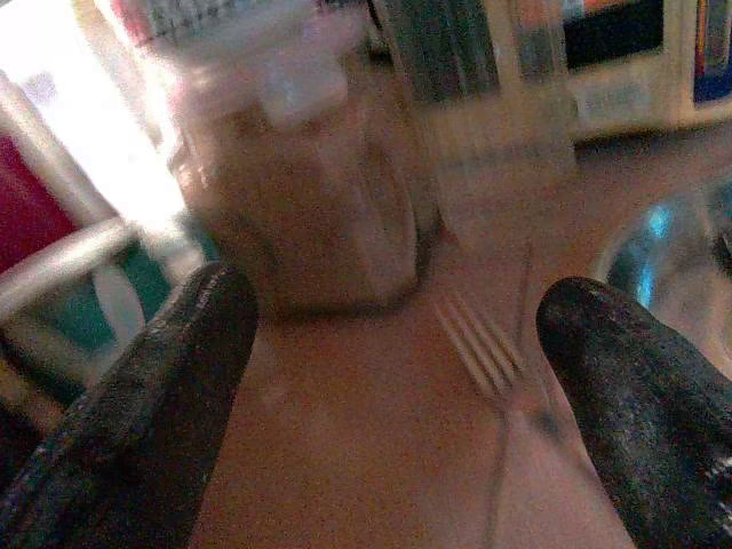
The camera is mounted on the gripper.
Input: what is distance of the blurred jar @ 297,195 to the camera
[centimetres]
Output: 22.8 cm
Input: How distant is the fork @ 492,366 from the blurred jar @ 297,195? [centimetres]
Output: 12.4 cm
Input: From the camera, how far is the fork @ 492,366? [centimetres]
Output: 21.2 cm
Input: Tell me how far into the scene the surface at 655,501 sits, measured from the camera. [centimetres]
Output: 6.5 cm
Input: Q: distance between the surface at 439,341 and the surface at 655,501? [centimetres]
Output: 17.2 cm
